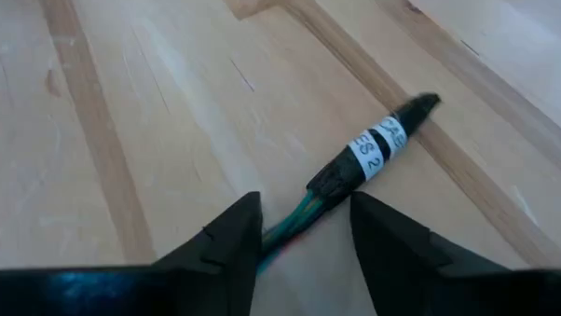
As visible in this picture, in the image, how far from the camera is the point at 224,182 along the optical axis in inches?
4.56

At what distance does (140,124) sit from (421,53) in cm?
13.3

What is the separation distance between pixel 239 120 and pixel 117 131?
0.052 meters

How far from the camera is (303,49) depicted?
0.478ft

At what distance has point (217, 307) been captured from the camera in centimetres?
5.2

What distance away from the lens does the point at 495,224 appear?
10.7cm

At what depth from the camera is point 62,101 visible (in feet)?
0.443

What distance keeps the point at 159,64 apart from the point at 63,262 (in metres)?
0.091

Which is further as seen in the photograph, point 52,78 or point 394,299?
point 52,78

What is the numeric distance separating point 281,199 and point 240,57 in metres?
0.074

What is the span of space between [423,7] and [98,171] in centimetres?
17.5

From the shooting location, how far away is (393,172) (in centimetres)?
11.6

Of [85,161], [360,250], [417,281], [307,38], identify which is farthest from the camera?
[307,38]

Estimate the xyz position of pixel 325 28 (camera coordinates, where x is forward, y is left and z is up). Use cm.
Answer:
(15.2, -2.3, 6.6)

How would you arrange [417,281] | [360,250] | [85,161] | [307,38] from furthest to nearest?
[307,38], [85,161], [360,250], [417,281]

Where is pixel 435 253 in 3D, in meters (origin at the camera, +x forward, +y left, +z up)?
(0.064, -0.033, -0.020)

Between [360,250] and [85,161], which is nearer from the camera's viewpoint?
[360,250]

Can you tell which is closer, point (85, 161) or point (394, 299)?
point (394, 299)

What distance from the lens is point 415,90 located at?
0.437 feet

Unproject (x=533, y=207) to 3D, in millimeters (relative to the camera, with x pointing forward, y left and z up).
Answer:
(109, -93, -18)

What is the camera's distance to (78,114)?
132 mm

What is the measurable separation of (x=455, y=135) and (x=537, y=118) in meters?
0.038

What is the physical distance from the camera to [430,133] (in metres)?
0.124
